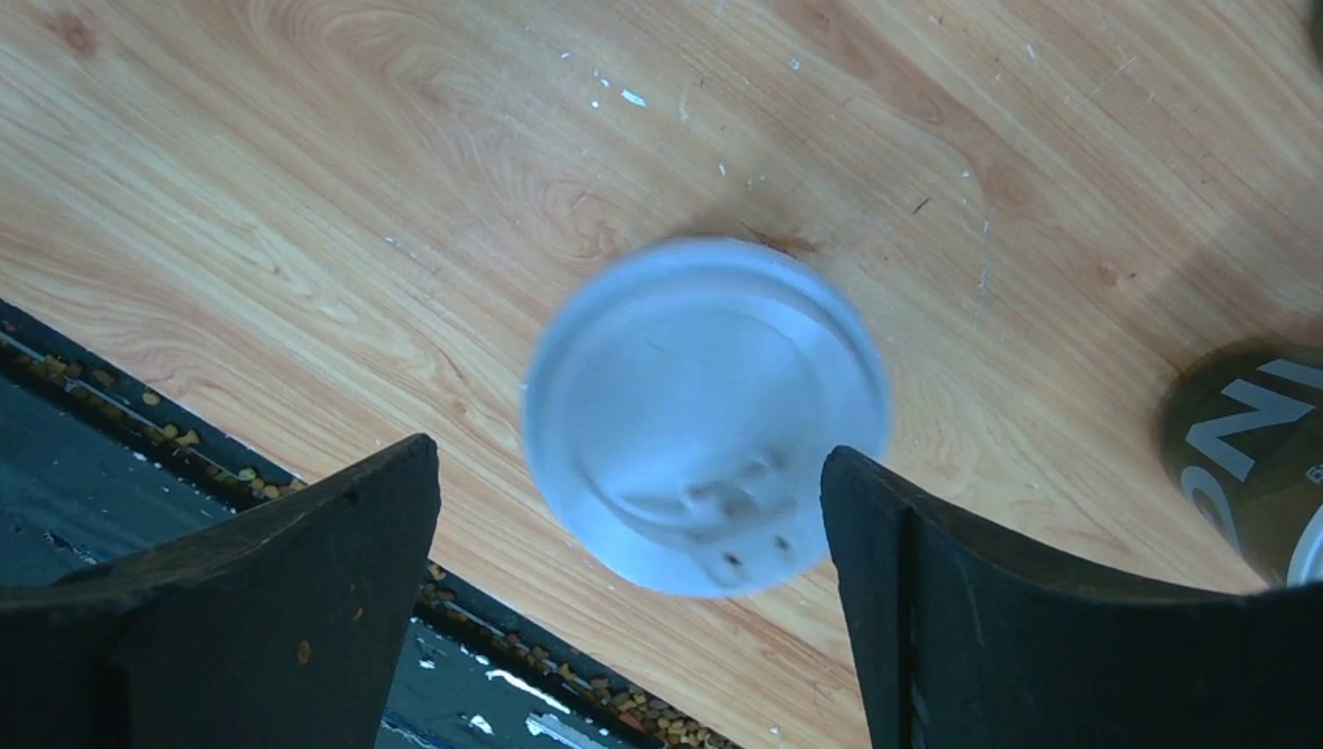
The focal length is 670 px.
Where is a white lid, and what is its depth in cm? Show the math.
Position in the image: (704, 375)
Edge pixels: (615, 571), (786, 257)
Size in the image = √((786 - 615)² + (571 - 257)²) = 358 px
Physical size ≈ 8.8 cm
Distance from the camera = focal length · physical size / size in the image = 670 · 8.8 / 358 = 16.5 cm
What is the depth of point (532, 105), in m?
0.230
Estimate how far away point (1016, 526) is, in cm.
27.2
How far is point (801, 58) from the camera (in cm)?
21.8
